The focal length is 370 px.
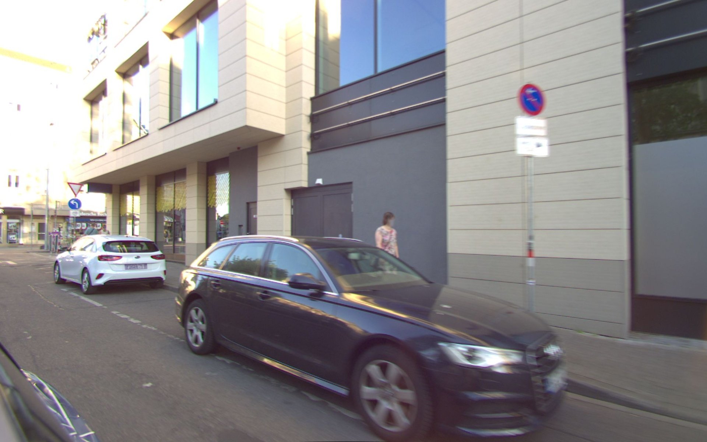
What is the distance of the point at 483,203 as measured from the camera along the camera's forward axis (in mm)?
6379

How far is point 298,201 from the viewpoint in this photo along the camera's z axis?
1002cm

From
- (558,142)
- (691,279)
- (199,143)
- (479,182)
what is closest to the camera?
(558,142)

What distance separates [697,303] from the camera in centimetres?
489

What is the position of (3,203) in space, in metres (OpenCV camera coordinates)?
(-31.94, -1.50, 34.05)

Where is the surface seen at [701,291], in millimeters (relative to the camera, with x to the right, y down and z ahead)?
(4675, 927, 4863)

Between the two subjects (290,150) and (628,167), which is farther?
(290,150)

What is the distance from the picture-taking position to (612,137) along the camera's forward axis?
5132mm

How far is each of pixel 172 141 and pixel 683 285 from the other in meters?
12.7

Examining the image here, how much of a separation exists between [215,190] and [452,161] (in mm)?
9927

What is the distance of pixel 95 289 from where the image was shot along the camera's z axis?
29.2 feet

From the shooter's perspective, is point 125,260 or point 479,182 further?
point 125,260

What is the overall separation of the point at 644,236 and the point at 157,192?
695 inches

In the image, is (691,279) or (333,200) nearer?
(691,279)

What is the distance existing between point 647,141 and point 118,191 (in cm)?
2269

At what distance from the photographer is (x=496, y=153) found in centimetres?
618

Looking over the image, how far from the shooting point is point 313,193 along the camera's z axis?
9559 mm

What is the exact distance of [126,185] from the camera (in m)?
19.5

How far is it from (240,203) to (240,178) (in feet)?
2.58

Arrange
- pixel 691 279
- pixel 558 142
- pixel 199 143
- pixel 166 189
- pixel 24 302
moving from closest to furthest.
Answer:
pixel 558 142 < pixel 691 279 < pixel 24 302 < pixel 199 143 < pixel 166 189

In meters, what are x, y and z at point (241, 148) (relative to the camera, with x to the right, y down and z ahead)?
(-3.34, -2.16, 11.49)

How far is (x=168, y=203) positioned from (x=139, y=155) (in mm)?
2827

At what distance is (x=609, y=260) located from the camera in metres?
5.11
